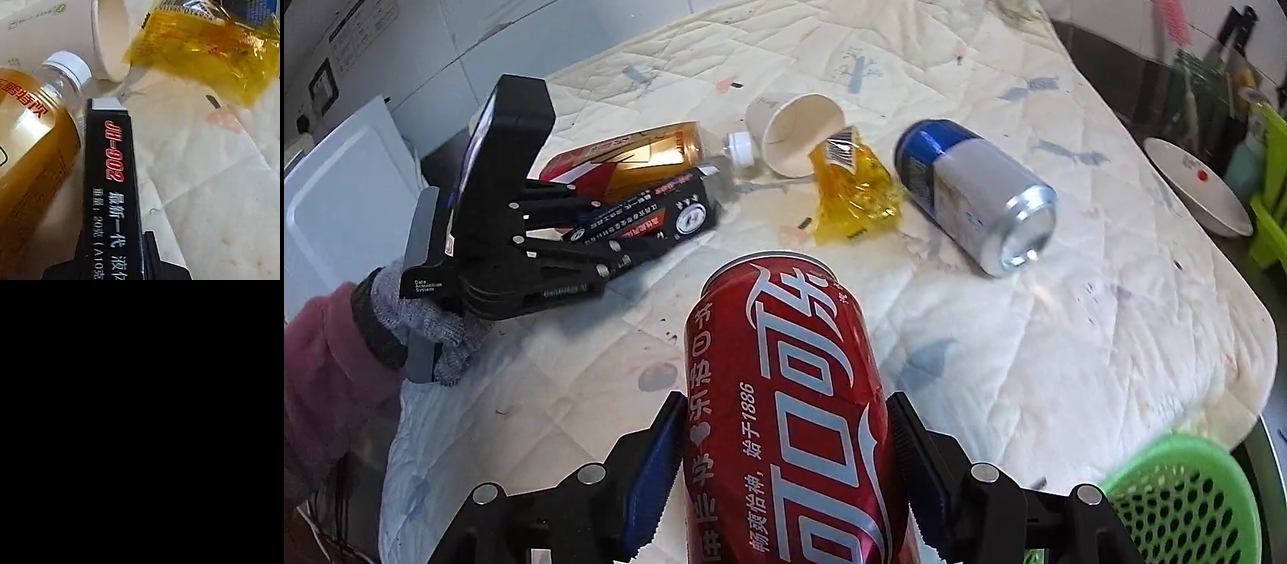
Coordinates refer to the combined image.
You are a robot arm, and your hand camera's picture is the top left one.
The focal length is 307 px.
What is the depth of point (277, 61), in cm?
16.0
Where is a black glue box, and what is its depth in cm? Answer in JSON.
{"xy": [111, 239], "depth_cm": 9.2}
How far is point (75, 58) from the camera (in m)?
0.158
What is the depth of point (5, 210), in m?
0.103
